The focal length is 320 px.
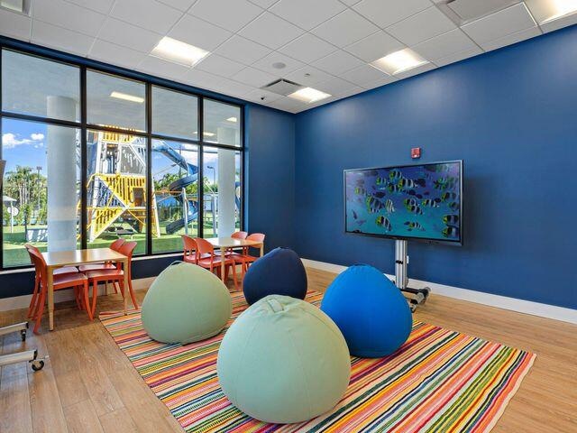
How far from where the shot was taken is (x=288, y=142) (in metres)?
7.00

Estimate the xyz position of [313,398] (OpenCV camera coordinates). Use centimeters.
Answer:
(14, 105, 187)

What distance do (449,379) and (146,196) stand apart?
4.79 metres

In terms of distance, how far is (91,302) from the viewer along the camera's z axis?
4.31 meters

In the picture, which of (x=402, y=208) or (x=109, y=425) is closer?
(x=109, y=425)

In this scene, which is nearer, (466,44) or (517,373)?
(517,373)

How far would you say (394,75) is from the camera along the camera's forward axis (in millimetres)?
4953

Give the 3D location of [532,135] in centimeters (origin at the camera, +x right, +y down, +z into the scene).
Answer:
(295, -98, 392)

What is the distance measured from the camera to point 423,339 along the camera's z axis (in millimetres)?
3111

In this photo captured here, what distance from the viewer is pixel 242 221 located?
255 inches

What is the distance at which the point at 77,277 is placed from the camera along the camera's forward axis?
143 inches

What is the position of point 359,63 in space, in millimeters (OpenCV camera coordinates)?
(999, -2158, 4570)

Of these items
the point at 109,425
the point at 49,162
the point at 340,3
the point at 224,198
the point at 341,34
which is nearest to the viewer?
the point at 109,425

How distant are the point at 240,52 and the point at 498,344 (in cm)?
443

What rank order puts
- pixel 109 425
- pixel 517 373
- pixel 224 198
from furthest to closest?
pixel 224 198 > pixel 517 373 > pixel 109 425

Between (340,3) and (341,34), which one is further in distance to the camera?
(341,34)

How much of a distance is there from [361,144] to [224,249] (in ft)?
10.1

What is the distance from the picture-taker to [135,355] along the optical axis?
2.80 meters

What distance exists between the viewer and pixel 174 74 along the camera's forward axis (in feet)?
16.4

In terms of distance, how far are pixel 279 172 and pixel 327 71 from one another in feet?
8.10

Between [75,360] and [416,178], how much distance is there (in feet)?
13.8

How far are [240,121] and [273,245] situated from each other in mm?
2614

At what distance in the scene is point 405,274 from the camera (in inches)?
178
